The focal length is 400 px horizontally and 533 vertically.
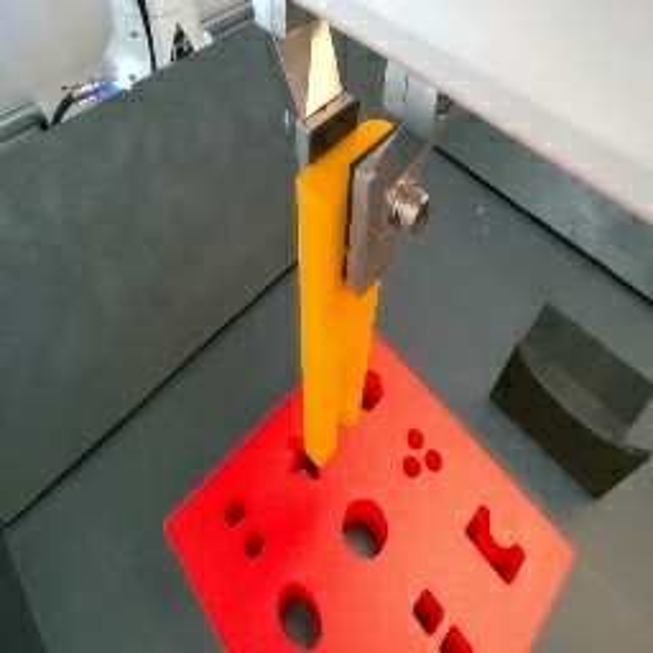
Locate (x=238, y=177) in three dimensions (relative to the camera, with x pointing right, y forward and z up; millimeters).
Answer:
(-91, 451, 129)

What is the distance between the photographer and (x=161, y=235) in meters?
0.409

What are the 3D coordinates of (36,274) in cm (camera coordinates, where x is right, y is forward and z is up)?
(-25.2, 35.3, 3.7)

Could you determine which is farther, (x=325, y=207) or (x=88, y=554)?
(x=88, y=554)

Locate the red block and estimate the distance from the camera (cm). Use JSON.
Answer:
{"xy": [386, 524], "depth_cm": 31.8}

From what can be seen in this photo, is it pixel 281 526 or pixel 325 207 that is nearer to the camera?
pixel 325 207

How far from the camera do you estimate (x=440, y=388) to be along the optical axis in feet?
1.408

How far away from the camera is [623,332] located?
46.7 cm

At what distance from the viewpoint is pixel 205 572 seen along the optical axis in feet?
0.977

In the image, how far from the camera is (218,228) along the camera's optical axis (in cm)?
44.2

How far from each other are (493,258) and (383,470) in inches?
11.74

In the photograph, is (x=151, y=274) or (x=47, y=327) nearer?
(x=47, y=327)

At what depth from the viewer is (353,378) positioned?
207 mm

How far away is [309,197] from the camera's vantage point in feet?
0.393

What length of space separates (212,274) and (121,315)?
99 mm

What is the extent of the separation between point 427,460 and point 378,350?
0.089 m

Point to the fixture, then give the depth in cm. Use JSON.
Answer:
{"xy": [577, 394], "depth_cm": 42.2}

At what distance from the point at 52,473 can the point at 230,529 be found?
0.191 m

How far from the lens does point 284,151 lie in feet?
1.575
